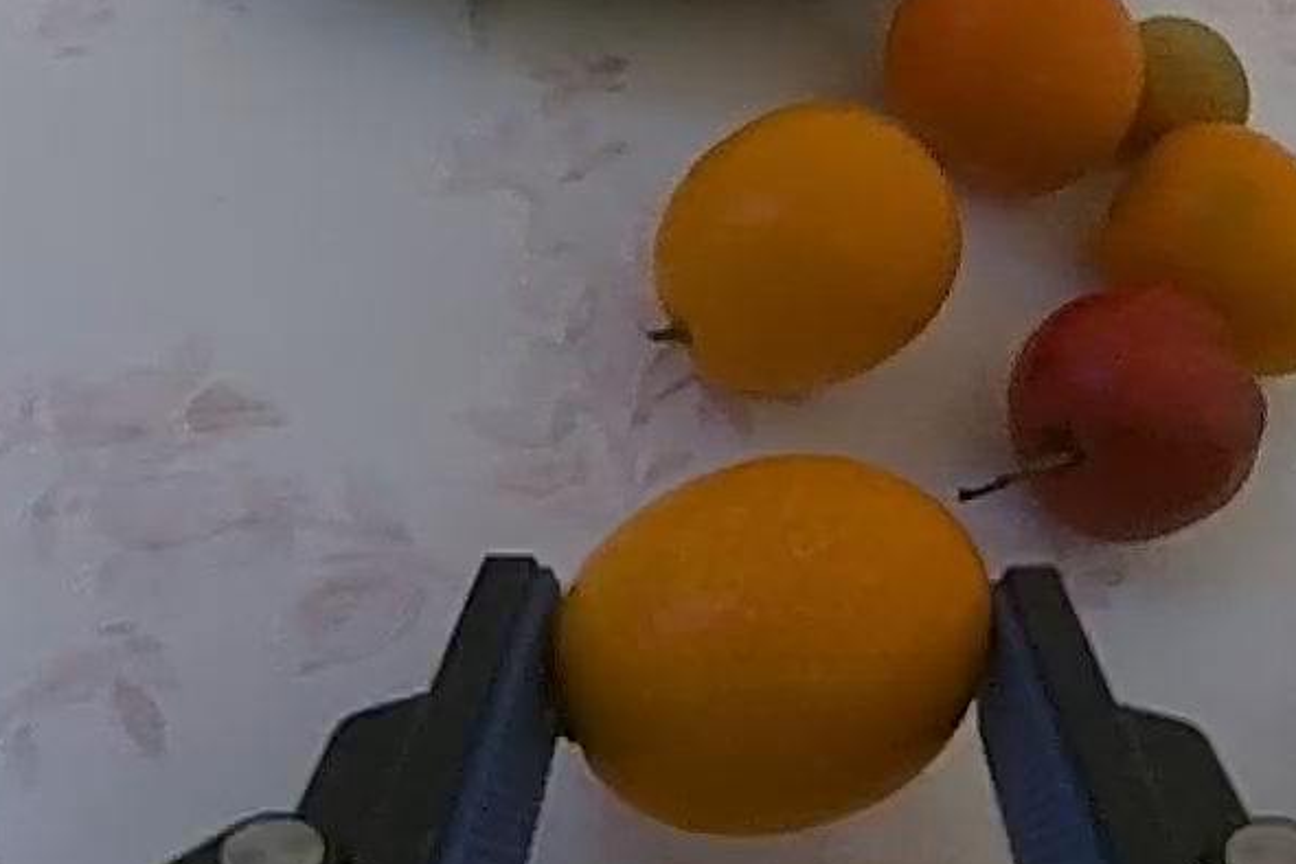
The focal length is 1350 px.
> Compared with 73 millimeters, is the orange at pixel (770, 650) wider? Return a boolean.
False
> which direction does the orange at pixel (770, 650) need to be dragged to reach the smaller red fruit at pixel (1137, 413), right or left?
Right.
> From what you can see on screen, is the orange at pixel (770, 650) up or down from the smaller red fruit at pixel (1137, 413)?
Down.
